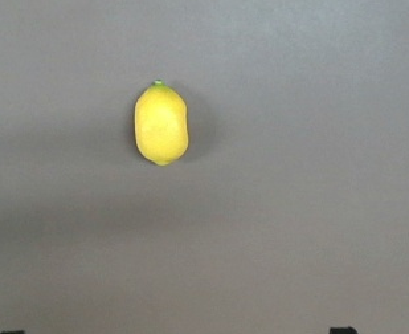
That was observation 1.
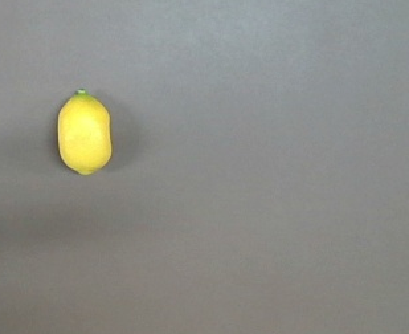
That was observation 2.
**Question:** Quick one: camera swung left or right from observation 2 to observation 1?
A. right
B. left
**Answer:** B. left

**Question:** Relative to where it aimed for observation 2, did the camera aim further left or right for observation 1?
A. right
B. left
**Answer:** B. left

